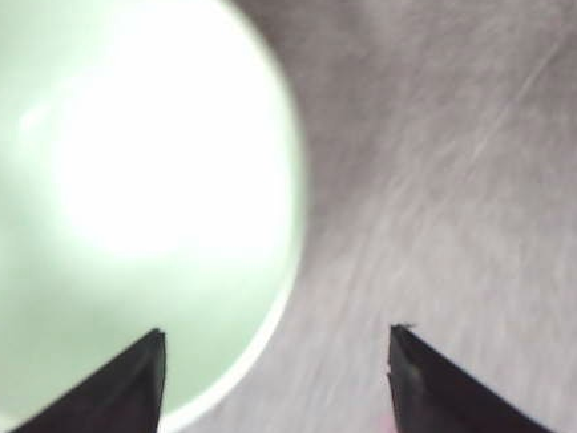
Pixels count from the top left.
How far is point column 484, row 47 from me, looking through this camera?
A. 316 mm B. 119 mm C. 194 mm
C
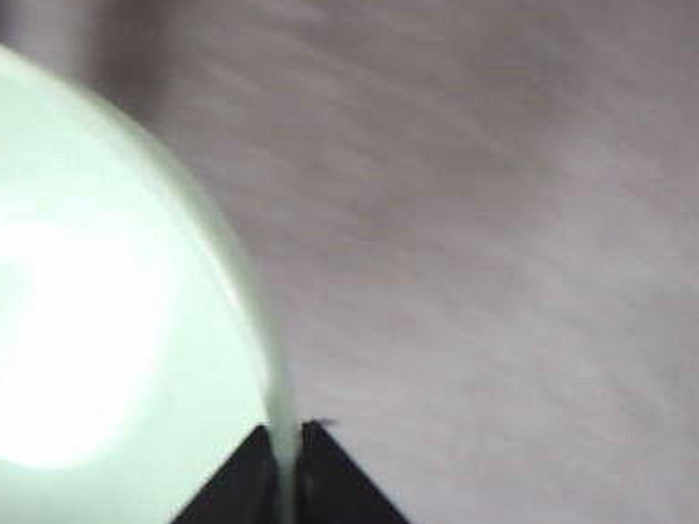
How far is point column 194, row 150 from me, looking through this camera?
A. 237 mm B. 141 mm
A
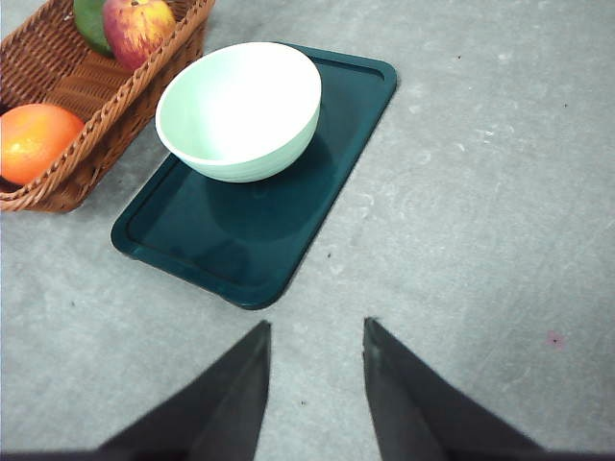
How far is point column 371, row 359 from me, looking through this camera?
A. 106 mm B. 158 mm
A
